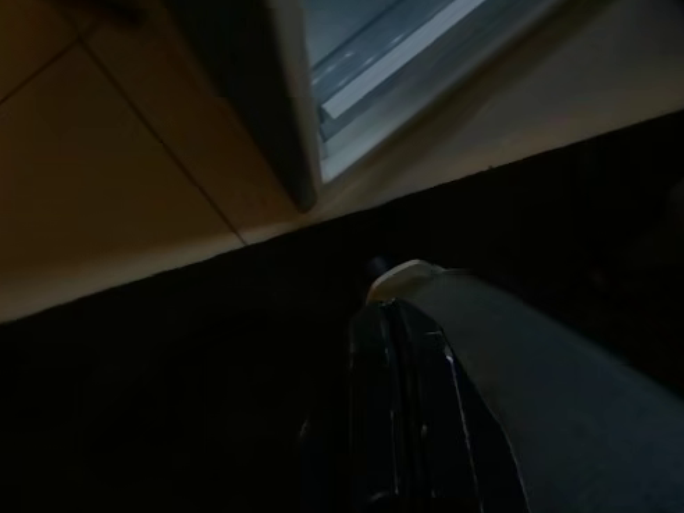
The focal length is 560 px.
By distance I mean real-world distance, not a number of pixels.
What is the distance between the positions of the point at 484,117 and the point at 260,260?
0.314 metres

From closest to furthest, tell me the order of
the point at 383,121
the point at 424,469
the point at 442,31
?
the point at 424,469 → the point at 442,31 → the point at 383,121

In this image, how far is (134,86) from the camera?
66.3 centimetres

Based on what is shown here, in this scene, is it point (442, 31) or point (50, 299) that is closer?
point (442, 31)

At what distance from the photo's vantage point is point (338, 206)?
0.647 meters

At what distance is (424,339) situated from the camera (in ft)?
0.295

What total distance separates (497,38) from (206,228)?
15.12 inches

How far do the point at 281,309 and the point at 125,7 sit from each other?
0.392 meters

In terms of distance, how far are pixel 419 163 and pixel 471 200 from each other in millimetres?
76

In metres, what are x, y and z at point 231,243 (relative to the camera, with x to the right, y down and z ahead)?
(-0.129, -0.015, 0.653)

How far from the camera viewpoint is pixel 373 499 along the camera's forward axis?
0.067 metres

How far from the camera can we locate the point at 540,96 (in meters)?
0.649

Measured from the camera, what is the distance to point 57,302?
2.158 ft

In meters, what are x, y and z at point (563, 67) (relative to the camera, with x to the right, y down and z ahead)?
(0.266, -0.226, 0.650)

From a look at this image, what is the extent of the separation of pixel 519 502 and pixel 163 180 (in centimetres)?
64.5

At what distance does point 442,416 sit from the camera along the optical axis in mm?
76

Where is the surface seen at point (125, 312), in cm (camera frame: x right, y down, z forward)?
(-25.6, 6.6, 65.6)

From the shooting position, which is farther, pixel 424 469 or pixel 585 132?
pixel 585 132

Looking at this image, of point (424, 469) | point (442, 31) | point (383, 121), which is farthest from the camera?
point (383, 121)

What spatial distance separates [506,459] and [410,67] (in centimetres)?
32.0

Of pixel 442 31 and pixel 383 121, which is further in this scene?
pixel 383 121

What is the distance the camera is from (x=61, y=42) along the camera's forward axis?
2.203ft

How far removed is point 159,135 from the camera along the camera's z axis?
658 millimetres
